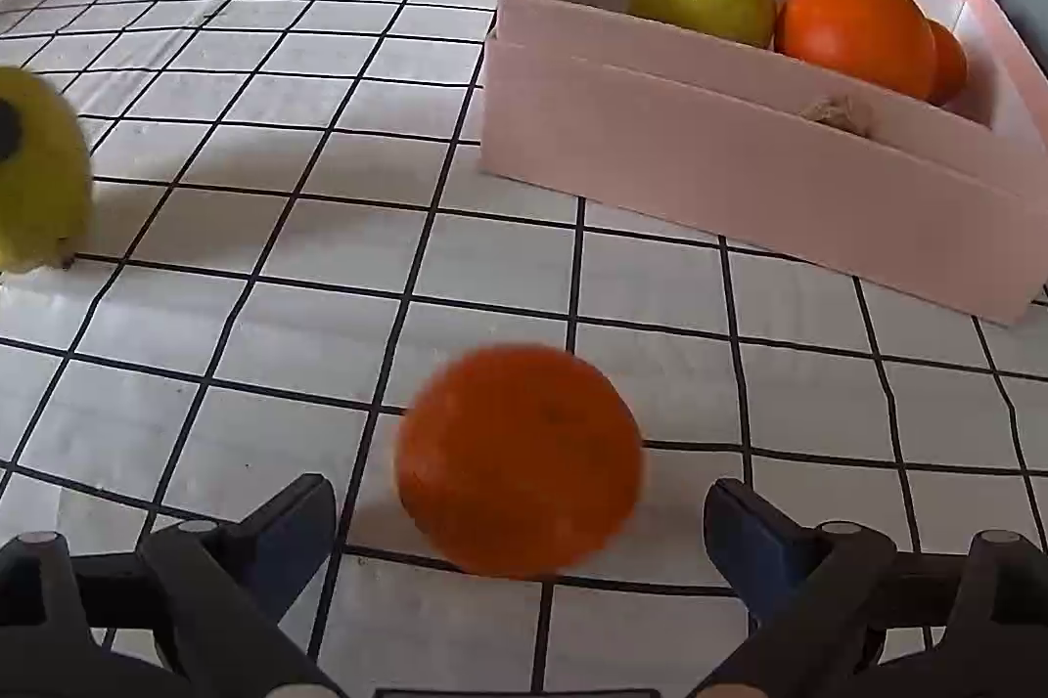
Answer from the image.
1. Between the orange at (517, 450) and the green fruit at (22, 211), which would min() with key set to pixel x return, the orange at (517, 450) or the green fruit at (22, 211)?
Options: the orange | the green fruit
the green fruit
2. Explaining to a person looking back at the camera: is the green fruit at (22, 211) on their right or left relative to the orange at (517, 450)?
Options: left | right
right
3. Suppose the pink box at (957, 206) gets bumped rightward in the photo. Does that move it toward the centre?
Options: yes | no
no
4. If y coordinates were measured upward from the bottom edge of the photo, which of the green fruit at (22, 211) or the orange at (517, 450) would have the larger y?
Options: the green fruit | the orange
the green fruit
